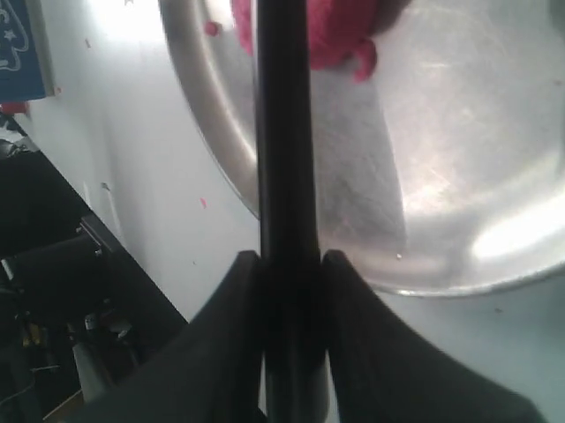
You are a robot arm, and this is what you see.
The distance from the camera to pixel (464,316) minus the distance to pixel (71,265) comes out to -15.5 in.
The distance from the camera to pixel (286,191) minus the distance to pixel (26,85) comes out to -20.2 in.
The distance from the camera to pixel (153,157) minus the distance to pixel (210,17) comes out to 5.7 in.
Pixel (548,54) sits 4.6 in from the camera.
